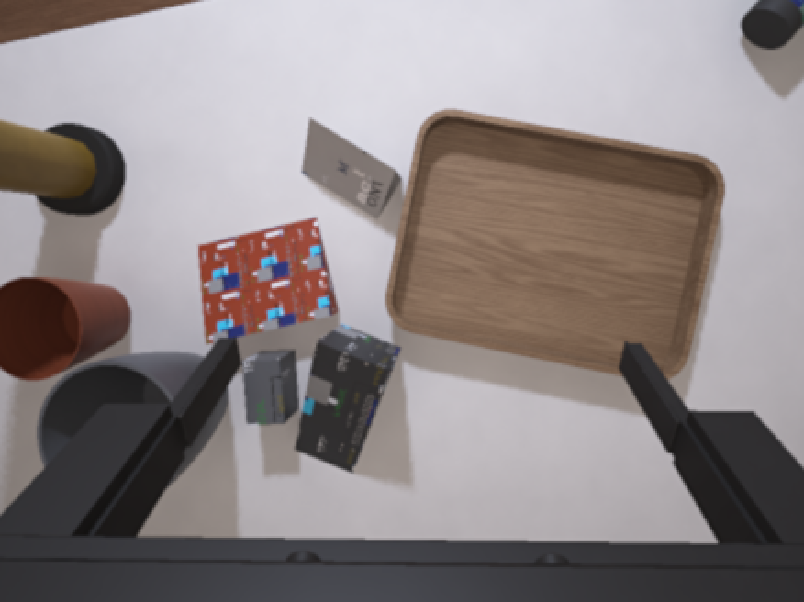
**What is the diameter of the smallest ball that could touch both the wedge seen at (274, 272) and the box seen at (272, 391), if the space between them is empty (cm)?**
2 cm

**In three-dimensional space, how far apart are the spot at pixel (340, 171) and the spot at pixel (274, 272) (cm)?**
12 cm

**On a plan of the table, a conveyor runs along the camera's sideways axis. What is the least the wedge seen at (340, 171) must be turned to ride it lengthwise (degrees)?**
31°

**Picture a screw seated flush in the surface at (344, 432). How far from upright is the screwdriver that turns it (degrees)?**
32°

